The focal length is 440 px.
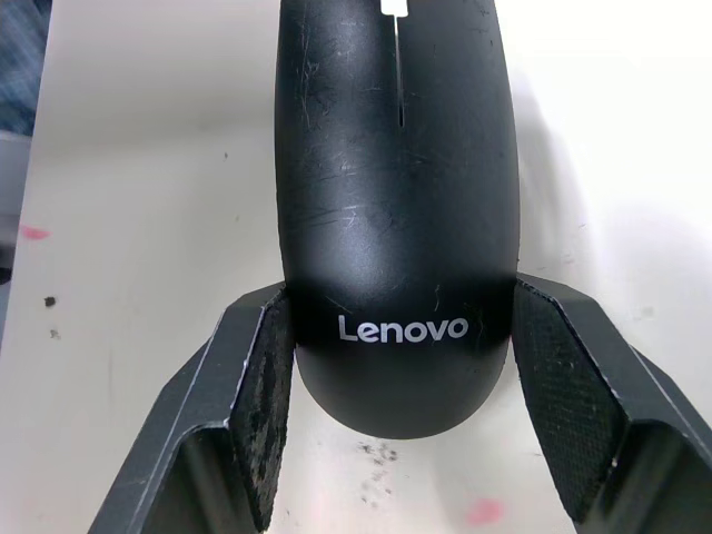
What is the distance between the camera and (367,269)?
0.273 feet

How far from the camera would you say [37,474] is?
0.117 metres

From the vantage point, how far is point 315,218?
88 millimetres

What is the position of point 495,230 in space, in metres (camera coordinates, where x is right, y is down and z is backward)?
(0.029, -0.006, -0.089)

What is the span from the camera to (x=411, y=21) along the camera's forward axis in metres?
0.088

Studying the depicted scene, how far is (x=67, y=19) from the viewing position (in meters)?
0.177

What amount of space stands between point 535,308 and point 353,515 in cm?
7.3

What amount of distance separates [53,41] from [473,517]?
0.224 m

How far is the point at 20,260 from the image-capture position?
0.137 m

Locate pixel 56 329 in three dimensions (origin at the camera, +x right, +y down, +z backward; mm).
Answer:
(-90, 21, -130)

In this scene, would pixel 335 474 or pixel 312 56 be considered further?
pixel 335 474

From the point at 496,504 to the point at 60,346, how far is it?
0.431 ft

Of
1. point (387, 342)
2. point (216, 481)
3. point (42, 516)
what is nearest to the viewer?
point (216, 481)

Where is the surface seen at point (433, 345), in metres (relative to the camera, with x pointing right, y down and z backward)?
(0.015, 0.016, -0.083)

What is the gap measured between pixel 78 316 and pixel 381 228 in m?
0.104

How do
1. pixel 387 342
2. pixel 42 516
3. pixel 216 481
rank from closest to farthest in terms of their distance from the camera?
pixel 216 481
pixel 387 342
pixel 42 516

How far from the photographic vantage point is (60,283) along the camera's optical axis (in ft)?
0.444

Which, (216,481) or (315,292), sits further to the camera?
(315,292)

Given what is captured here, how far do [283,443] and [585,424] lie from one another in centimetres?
5.1

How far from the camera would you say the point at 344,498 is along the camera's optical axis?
0.113 meters

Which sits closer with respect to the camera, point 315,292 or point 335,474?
point 315,292

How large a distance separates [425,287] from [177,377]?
4.5 centimetres

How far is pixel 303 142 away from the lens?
0.091 meters
